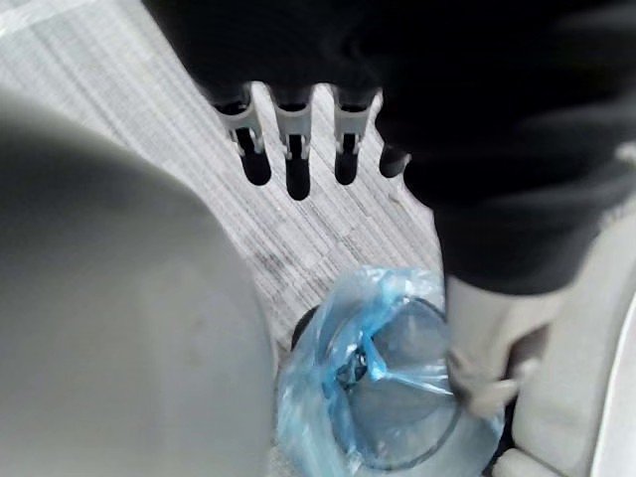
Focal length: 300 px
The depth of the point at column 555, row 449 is 469 mm.
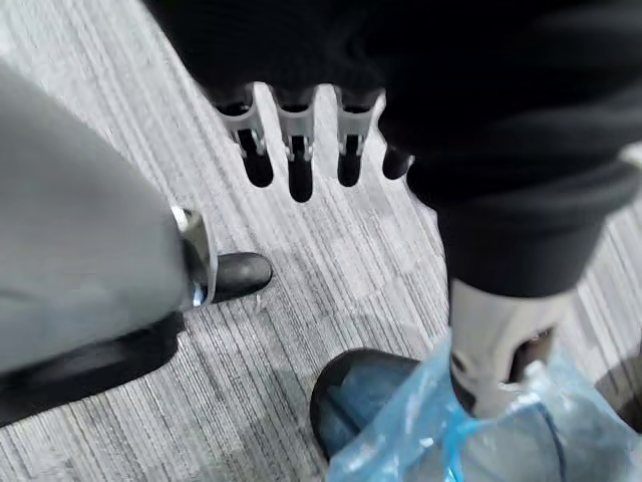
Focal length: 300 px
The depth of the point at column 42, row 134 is 92 mm.
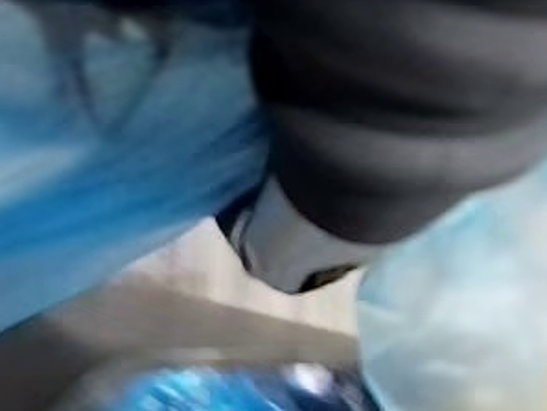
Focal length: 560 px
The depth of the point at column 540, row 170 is 114 mm.
